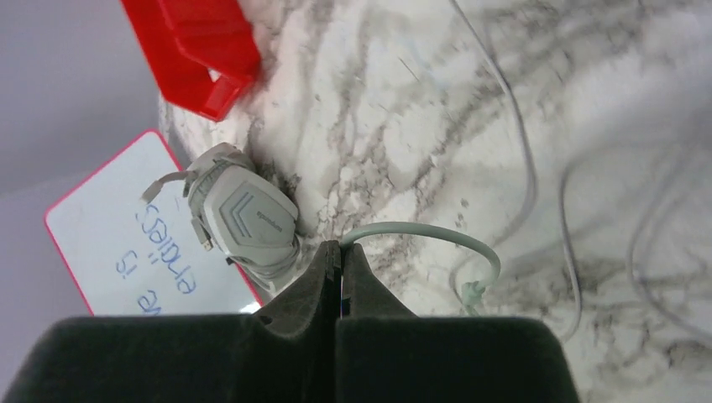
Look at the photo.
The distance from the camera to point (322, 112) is 13.2 inches.
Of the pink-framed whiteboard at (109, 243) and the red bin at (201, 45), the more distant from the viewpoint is the pink-framed whiteboard.
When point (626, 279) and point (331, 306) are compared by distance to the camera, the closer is point (331, 306).
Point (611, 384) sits 8.7 inches from the camera.
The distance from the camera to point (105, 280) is 26.5 inches.
